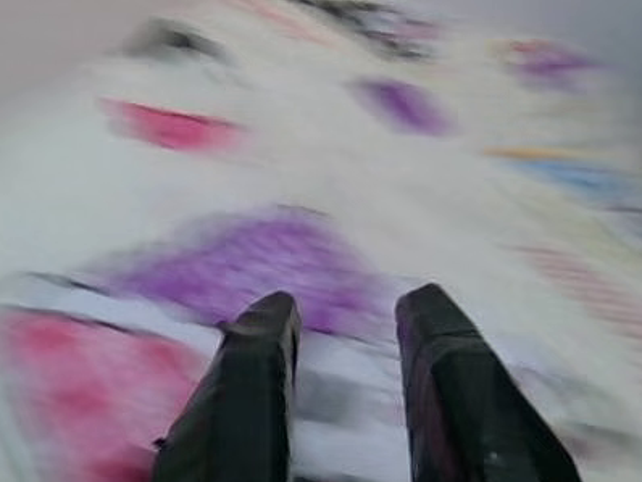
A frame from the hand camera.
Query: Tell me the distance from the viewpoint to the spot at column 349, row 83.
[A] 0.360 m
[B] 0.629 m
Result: [B] 0.629 m
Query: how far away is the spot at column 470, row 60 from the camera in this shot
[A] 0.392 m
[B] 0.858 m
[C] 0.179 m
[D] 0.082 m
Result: [B] 0.858 m
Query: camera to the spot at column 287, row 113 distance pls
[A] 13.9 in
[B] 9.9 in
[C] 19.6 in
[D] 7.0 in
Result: [C] 19.6 in
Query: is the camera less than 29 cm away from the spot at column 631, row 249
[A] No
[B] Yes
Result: [A] No
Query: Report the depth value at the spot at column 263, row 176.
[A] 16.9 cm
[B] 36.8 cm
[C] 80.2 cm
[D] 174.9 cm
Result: [B] 36.8 cm
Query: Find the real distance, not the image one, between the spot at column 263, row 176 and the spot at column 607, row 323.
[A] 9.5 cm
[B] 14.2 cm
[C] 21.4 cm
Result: [C] 21.4 cm
